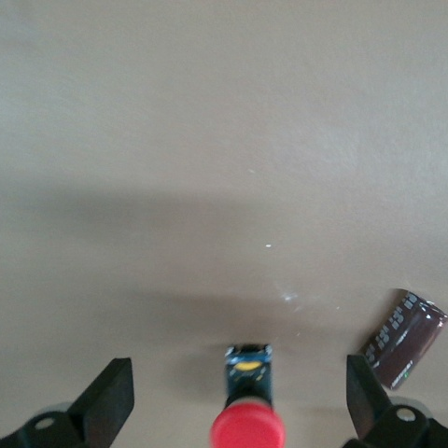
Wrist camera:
How far do the arm's fingertips sit from the round red-capped push-button at pixel (245, 425)? Round it.
4 cm

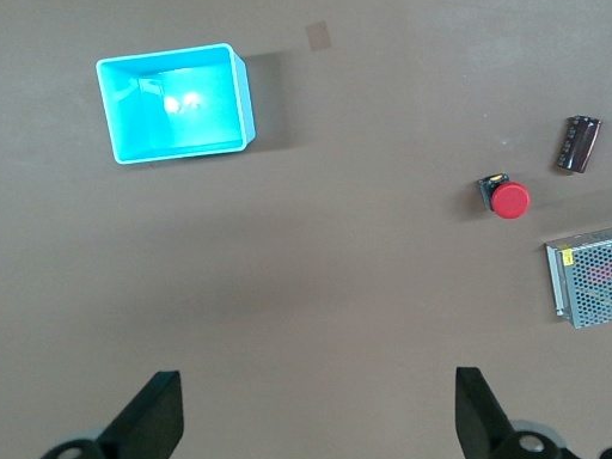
How far do the arm's fingertips sit from the red button at pixel (509, 200)? Round it.
36 cm

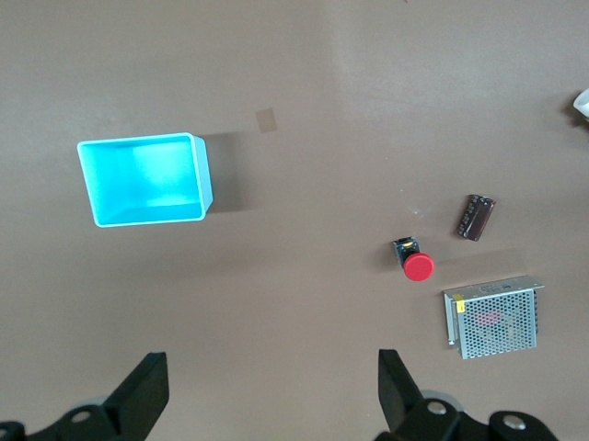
How far do the arm's fingertips sit from the red button at pixel (418, 266)? Round it.
33 cm

